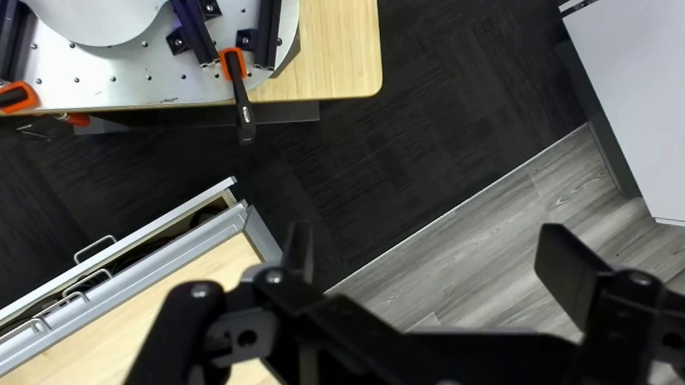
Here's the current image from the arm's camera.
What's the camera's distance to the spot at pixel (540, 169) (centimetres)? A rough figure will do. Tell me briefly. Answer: Depth: 152 centimeters.
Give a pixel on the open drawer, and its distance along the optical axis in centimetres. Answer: (151, 228), 106 centimeters
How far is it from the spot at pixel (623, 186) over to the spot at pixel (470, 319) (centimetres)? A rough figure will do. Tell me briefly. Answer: approx 78 centimeters
